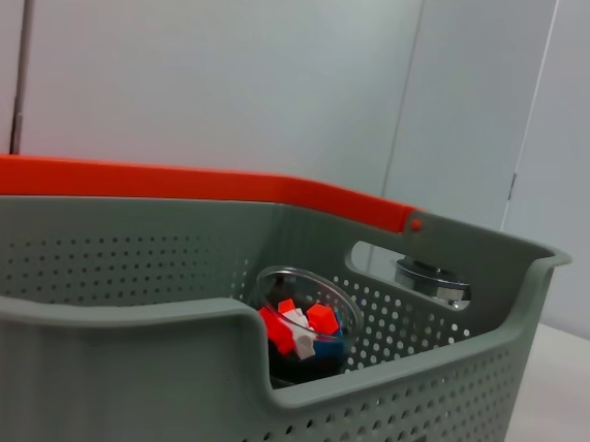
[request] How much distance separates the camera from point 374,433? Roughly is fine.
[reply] 26cm.
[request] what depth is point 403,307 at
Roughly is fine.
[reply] 49cm.
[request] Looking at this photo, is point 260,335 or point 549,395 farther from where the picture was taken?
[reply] Point 549,395.
